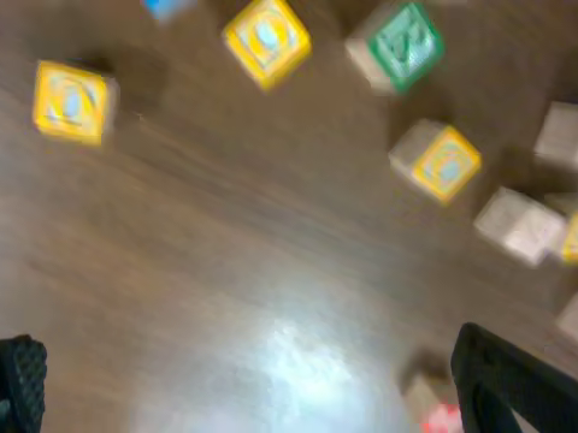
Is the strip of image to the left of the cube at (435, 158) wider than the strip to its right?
Yes.

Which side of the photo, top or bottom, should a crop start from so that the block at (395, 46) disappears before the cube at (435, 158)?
Top.

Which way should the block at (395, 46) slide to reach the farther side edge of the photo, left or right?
Left.

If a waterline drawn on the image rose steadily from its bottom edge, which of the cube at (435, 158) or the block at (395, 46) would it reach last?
The block.

